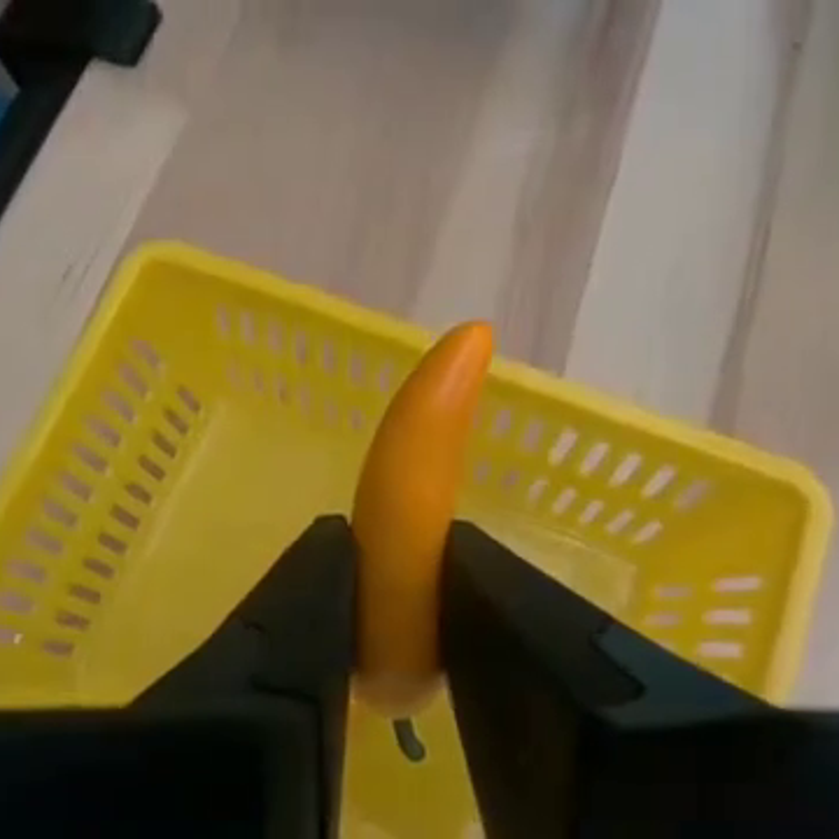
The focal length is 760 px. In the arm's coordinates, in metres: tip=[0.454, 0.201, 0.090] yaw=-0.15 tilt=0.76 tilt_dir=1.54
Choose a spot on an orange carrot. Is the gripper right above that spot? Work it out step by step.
Orange carrot: pixel (413, 490)
Spot straight below the gripper: (399, 551)
Gap right in the picture ≈ 0.003 m
Gap up in the picture ≈ 0.003 m
Picture right, in the arm's axes = (cos(yaw), sin(yaw)) = (cos(-0.15), sin(-0.15)) = (0.989, -0.149)
Picture up, in the arm's axes = (-sin(yaw), cos(yaw)) = (0.149, 0.989)
Move = gap right × picture right + gap up × picture up = 0.003 × (0.989, -0.149) + 0.003 × (0.149, 0.989) = (0.003, 0.003) m
New position = tip + move = (0.454, 0.201) + (0.003, 0.003) = (0.457, 0.204) m
Length of the move = √(0.003² + 0.003²) = 0.004 m
Lined up (within 0.02 m)? 0.004 < 0.02, so yes
